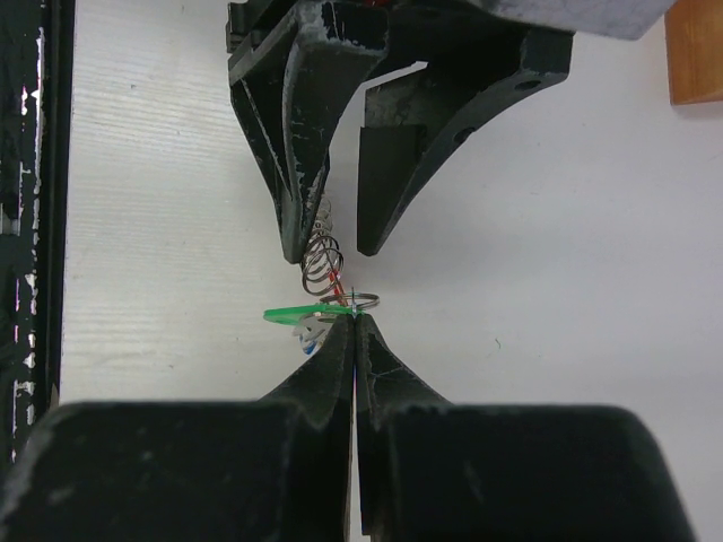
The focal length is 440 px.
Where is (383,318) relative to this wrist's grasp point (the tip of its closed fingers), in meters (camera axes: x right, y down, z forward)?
(0.018, 0.017, 0.173)

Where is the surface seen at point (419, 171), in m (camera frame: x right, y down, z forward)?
(0.022, -0.039, 0.169)

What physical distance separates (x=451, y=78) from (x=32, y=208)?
252 mm

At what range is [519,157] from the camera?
0.34 metres

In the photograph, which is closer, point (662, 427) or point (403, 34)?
point (403, 34)

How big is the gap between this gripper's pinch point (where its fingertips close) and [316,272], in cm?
15.7

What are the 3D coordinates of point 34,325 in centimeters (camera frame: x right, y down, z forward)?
(-19.7, 3.2, 26.3)

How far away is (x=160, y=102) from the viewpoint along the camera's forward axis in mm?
273

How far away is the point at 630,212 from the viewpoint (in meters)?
0.37

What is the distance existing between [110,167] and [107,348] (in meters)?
0.11

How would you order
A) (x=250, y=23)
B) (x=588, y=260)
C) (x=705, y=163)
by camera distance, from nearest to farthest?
(x=250, y=23) < (x=588, y=260) < (x=705, y=163)

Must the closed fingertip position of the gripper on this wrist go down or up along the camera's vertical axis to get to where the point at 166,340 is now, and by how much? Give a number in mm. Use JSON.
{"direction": "down", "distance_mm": 27}

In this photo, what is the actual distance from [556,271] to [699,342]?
176 mm

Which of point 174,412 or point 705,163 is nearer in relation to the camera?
point 174,412

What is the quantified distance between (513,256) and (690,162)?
7.75 inches

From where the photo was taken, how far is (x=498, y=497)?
3.1 cm

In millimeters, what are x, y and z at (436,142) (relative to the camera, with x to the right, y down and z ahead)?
(27, -46, 158)

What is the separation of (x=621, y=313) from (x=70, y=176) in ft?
1.41

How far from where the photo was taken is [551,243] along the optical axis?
1.166 ft

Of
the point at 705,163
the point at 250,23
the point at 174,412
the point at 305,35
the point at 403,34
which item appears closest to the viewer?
the point at 174,412

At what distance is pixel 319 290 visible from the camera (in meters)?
0.31

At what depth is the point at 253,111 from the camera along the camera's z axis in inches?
6.89

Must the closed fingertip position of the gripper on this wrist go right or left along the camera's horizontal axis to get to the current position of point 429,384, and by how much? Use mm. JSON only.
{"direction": "right", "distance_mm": 54}

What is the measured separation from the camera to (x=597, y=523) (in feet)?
0.10

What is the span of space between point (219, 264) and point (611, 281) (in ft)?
1.05

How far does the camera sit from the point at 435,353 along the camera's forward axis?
335mm

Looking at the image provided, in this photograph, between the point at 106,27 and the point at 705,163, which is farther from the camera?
the point at 705,163
